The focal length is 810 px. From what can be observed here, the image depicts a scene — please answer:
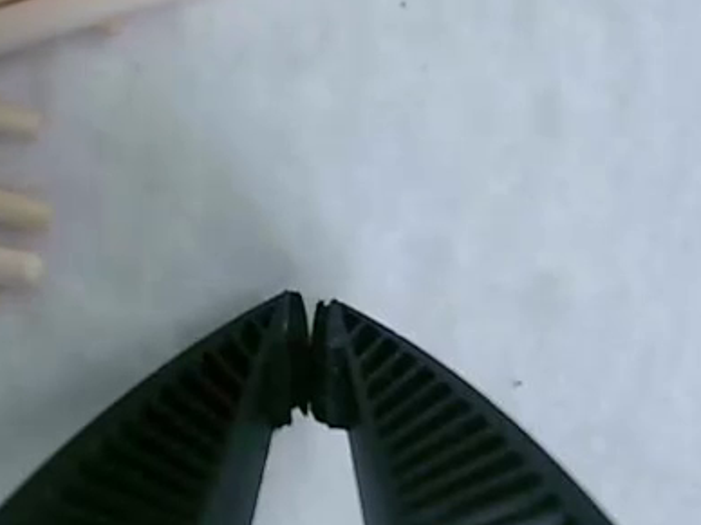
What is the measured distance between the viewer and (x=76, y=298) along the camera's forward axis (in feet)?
0.442

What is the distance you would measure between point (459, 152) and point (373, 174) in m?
0.017

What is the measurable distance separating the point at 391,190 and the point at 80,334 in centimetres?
5.8

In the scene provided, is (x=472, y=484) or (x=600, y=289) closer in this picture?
(x=472, y=484)

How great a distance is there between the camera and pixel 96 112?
0.132m

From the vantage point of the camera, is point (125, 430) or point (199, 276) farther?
point (199, 276)

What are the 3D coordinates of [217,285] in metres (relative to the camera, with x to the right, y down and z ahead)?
(-0.023, 0.004, 0.140)

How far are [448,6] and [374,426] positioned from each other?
82 mm

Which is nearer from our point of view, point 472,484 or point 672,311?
point 472,484

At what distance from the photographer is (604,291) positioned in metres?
0.159

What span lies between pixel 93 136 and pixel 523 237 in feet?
0.260

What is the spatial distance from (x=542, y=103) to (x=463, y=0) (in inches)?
0.96

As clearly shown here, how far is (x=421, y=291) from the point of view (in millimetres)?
150

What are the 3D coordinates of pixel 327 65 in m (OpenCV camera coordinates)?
(-0.004, -0.034, 0.140)

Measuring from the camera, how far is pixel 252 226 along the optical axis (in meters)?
0.140

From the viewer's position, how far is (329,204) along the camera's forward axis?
14.3cm

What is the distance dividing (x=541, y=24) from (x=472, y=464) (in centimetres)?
9.1

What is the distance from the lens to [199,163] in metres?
0.137

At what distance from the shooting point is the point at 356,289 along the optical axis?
0.479 feet

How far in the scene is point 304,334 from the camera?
0.128 metres

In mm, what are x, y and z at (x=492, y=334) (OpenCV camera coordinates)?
(27, 14, 155)
